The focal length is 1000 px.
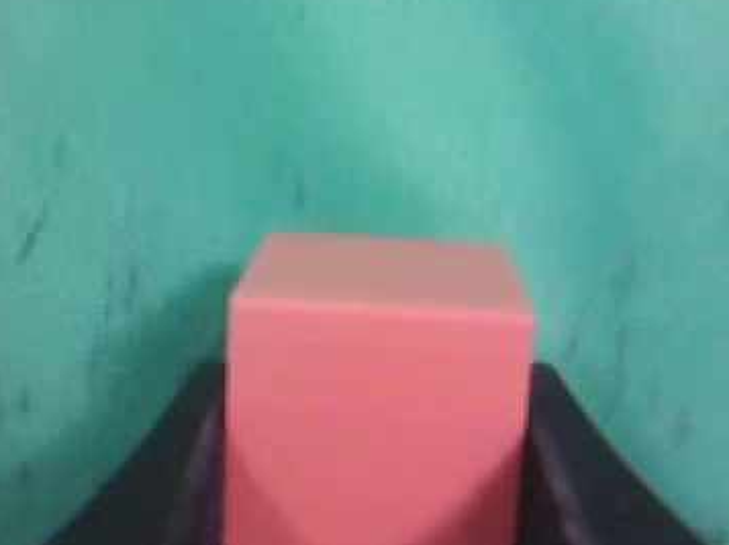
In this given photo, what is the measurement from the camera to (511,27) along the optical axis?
0.15 meters

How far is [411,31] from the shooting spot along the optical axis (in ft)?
0.49

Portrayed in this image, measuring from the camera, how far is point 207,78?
5.97 inches

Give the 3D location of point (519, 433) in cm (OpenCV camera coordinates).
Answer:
(1.6, 1.6, 10.3)

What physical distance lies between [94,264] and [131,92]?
1.10 inches

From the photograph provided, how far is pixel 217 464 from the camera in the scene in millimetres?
94

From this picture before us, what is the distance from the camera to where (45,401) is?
6.50 inches

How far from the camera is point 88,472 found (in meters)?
0.17

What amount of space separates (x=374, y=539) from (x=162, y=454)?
0.090 feet

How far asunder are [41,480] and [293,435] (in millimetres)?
75

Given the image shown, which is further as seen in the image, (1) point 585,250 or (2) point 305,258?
(1) point 585,250

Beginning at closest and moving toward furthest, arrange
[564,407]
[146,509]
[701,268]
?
[146,509] < [564,407] < [701,268]

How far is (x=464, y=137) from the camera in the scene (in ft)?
0.50

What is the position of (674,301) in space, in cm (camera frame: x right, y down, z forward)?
(4.8, 0.4, 15.6)

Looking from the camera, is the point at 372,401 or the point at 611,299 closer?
the point at 372,401

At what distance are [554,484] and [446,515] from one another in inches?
0.80

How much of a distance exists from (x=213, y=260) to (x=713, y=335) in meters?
0.08

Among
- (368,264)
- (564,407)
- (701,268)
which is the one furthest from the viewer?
(701,268)

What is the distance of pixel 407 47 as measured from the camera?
0.15 metres

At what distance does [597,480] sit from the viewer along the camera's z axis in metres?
0.09

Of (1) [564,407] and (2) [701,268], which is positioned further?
(2) [701,268]

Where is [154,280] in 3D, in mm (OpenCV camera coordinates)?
(-33, 1, 159)
